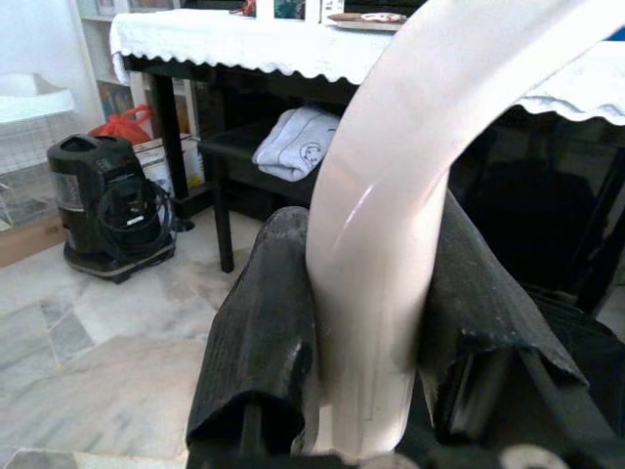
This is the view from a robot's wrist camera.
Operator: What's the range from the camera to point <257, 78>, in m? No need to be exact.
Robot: 0.99 meters
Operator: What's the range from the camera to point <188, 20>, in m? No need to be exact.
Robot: 1.03 meters
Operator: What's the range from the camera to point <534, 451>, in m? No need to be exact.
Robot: 0.07 meters
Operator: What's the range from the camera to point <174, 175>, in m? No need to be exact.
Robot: 1.42 meters
